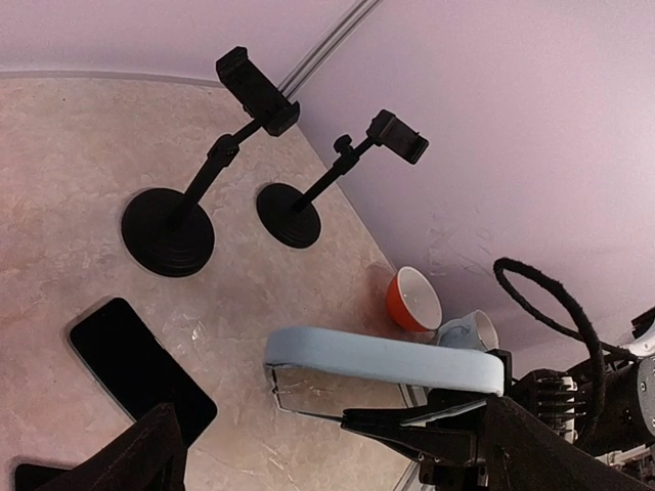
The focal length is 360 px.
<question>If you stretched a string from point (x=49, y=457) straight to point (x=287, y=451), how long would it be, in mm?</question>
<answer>235 mm</answer>
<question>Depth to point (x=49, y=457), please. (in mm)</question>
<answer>186 mm</answer>
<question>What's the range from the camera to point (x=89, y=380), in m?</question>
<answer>0.247 m</answer>
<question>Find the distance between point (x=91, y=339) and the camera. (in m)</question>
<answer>0.260 m</answer>
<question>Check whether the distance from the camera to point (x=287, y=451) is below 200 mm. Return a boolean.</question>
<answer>False</answer>
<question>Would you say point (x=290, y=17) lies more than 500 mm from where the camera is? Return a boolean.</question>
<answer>True</answer>
